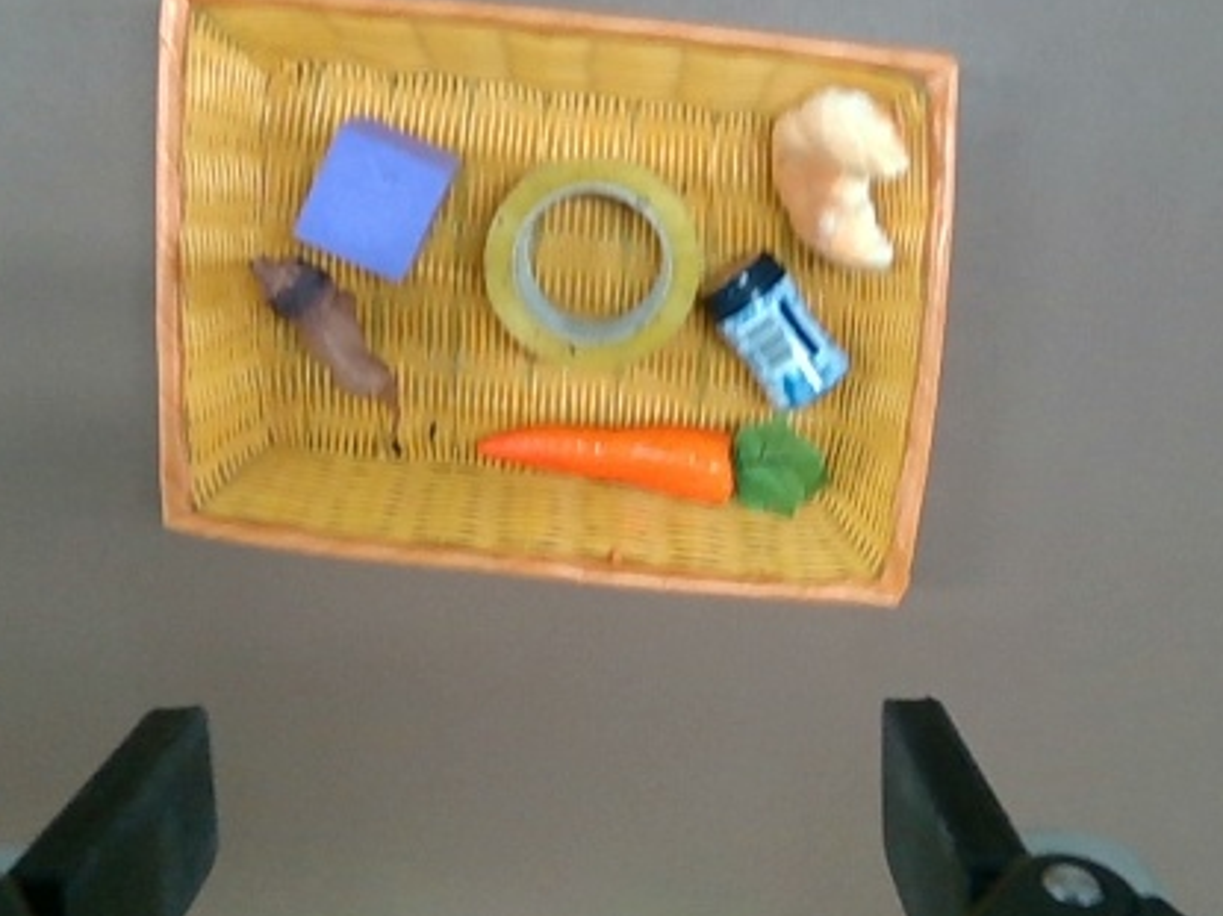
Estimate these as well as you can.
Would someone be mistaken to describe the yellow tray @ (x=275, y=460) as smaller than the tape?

Yes

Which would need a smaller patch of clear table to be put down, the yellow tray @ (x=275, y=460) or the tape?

The tape

